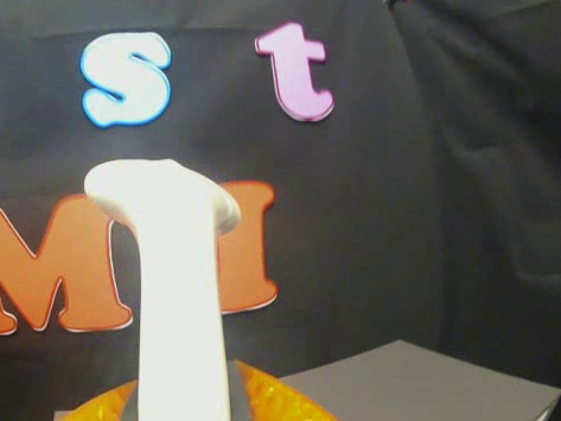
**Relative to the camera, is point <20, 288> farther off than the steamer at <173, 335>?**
Yes

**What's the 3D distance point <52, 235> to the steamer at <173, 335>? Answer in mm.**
665 millimetres

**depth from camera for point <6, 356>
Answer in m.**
0.589 metres

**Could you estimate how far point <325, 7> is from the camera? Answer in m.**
0.906 metres

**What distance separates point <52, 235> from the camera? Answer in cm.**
64.6 centimetres

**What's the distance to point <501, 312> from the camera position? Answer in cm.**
90.9 centimetres

